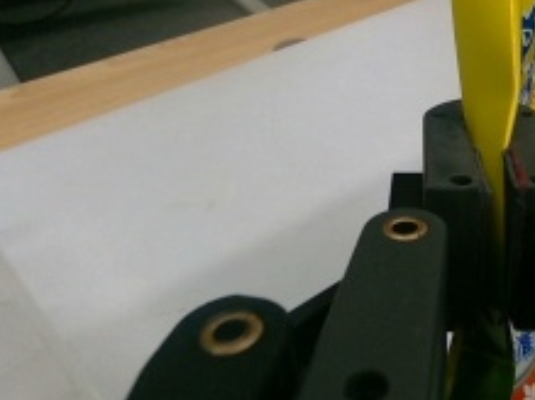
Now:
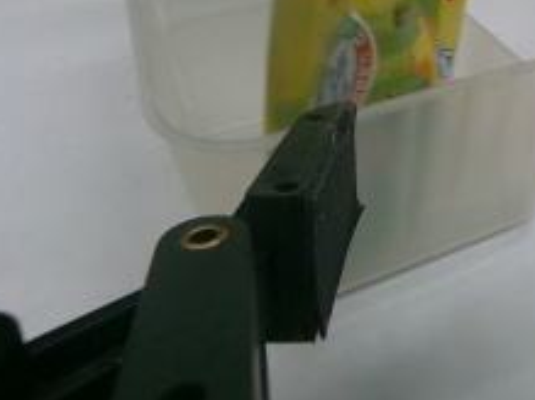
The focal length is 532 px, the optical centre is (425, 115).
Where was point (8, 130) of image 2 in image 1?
out of view
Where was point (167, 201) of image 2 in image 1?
out of view
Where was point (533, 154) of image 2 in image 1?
out of view
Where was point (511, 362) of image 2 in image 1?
out of view
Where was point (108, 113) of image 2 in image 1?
out of view
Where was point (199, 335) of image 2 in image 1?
on the gripper
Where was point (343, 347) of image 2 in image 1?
out of view
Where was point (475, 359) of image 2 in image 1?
out of view
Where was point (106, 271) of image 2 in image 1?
out of view
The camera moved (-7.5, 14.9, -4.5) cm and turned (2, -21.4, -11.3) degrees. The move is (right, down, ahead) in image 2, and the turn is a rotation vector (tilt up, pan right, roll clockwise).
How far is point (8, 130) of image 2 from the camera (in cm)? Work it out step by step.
Match in image 1: out of view, so can't triangulate
Depth by eye ≈ 24.8 cm
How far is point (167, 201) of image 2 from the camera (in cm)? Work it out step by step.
Match in image 1: out of view, so can't triangulate
Depth by eye ≈ 22.3 cm
